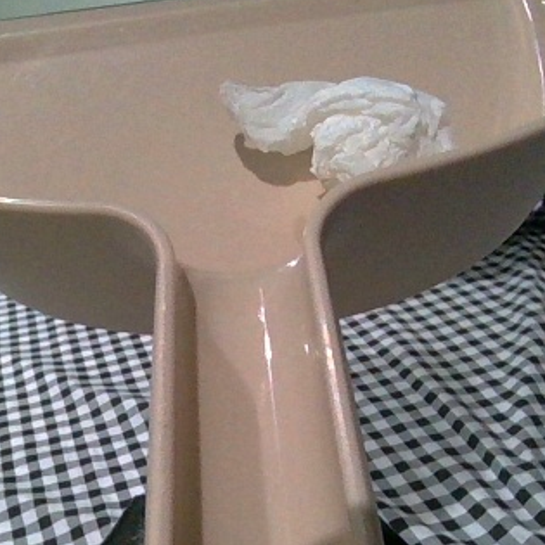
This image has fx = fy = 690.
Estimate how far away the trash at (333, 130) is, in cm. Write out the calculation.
Real size ≈ 6.1 cm
Opposite edges: (241, 134), (446, 126)
Apparent size = √((446 − 241)² + (134 − 126)²) = 205 px
Depth = focal length × real size / apparent size = 690 × 6.1 / 205 = 20.5 cm
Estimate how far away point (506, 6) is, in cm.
22.6
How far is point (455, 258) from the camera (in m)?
0.144
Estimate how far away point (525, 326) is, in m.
0.667
